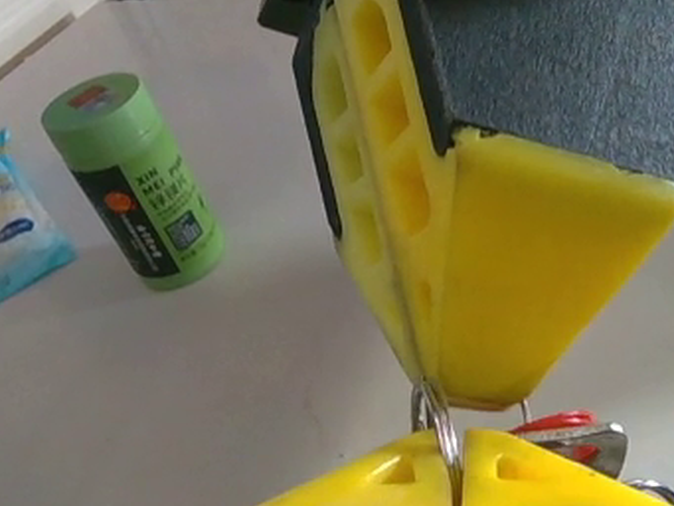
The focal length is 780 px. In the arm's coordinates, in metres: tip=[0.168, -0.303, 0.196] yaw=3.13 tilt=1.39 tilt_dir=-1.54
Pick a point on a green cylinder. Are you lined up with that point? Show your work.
Green cylinder: at (131, 180)
Spot straight below the gripper: below the image
Offset right in the image ≈ -0.179 m
Offset up in the image ≈ 0.242 m
Image right, in the arm's axes = (cos(yaw), sin(yaw)) = (cos(3.13), sin(3.13)) = (-1.000, 0.012)
Image up, in the arm's axes = (-sin(yaw), cos(yaw)) = (-0.012, -1.000)
Move = offset right × image right + offset up × image up = -0.179 × (-1.000, 0.012) + 0.242 × (-0.012, -1.000) = (0.176, -0.244) m
New position = tip + move = (0.168, -0.303) + (0.176, -0.244) = (0.344, -0.547) m
Distance to move = √(0.176² + (-0.244)²) = 0.301 m
Lined up (within 0.02 m)? 0.301 ≥ 0.02, so no
